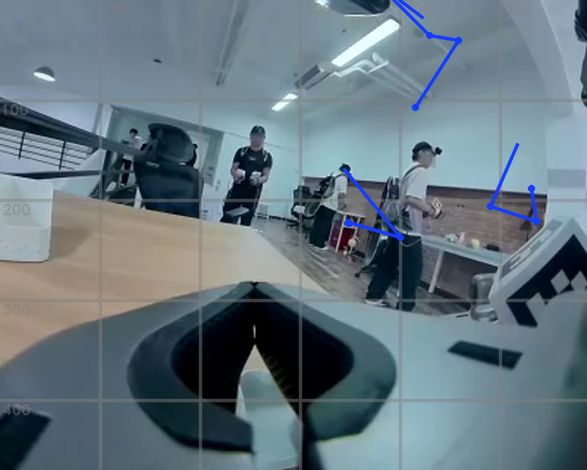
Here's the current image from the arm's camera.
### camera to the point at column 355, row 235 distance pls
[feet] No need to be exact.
14

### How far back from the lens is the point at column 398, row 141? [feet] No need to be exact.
11

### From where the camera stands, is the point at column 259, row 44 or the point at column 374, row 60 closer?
point at column 374, row 60

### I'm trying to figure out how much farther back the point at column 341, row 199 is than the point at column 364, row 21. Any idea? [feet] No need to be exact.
6

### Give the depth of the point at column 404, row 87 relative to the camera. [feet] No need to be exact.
9

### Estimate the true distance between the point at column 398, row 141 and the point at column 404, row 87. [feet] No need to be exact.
3

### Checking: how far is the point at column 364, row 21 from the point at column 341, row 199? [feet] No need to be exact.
9

